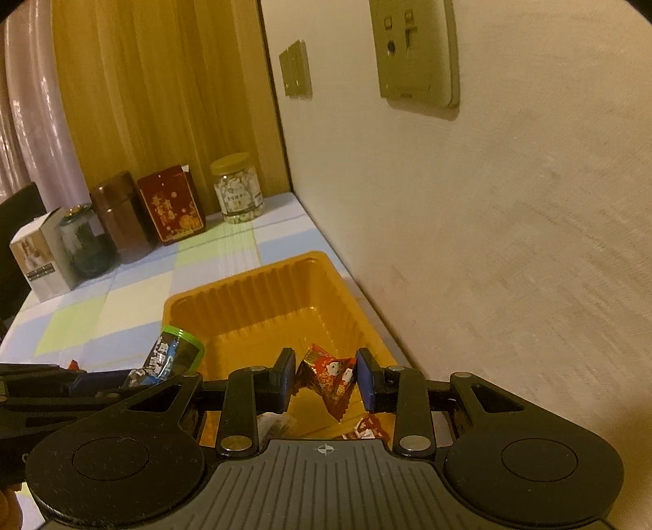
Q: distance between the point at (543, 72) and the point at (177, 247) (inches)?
26.5

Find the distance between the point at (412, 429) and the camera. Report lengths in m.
0.062

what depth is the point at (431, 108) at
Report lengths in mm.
154

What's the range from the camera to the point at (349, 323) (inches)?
11.6

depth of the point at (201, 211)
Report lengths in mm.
633

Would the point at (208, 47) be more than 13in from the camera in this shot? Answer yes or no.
yes

